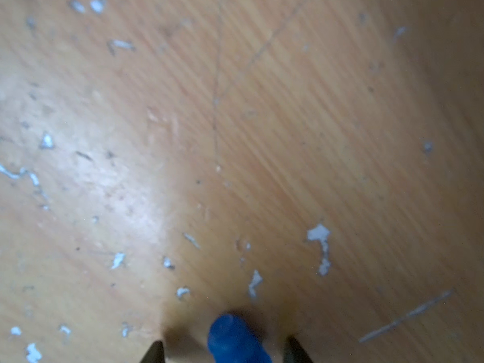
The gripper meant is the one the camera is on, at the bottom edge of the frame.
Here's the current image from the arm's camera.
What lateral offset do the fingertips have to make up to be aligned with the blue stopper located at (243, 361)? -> 0.8 cm to the right
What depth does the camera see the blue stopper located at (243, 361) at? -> about 8.5 cm
